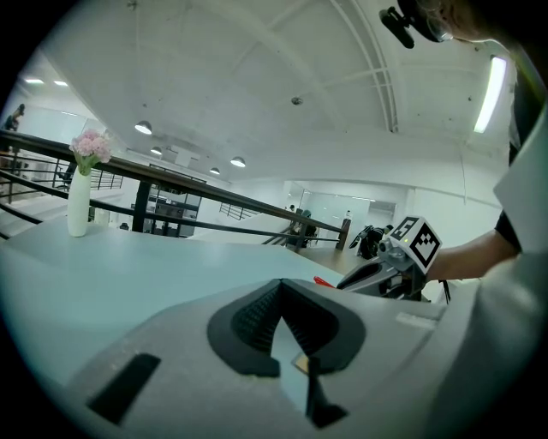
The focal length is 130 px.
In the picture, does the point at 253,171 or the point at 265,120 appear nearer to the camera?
the point at 265,120

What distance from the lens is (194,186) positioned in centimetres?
62.6

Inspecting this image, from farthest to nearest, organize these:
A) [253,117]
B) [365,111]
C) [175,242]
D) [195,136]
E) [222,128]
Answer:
[195,136] > [222,128] > [253,117] > [365,111] > [175,242]

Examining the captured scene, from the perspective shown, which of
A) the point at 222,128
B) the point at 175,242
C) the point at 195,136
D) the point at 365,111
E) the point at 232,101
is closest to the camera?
the point at 175,242

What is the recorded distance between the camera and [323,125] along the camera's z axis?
2968 millimetres

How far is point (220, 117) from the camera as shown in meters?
3.210

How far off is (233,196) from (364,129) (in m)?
3.669

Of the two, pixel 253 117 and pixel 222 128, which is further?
pixel 222 128

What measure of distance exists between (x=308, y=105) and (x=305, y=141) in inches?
49.46

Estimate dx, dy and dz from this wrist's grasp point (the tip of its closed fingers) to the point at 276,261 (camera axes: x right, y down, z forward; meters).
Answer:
(-0.017, 0.162, 0.503)

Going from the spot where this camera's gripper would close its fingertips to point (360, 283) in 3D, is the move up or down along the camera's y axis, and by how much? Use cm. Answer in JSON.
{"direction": "down", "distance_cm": 5.8}

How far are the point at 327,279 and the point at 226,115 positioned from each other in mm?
4624

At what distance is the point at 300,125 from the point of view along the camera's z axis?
10.497 feet

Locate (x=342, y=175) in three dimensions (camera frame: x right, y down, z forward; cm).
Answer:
(153.8, -100.7, 284.6)

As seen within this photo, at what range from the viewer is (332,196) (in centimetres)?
488.6

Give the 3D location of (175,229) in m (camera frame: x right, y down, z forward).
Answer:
(-5.251, 0.618, 5.495)

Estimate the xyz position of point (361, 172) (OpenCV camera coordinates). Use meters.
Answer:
(1.875, -1.007, 2.552)

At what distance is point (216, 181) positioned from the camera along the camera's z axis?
20.197 feet

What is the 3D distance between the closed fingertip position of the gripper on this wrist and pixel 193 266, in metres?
0.360

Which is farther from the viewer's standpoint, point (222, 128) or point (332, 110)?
point (222, 128)

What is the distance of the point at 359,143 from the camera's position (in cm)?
262.3

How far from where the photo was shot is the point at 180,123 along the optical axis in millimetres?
3420

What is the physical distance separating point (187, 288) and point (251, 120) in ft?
14.390

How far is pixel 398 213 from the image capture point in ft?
10.976

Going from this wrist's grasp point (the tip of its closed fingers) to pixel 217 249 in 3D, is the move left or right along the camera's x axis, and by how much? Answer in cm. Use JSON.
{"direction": "left", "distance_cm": 28.1}

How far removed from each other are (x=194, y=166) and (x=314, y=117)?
5530 mm

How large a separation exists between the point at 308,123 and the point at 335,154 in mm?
1152
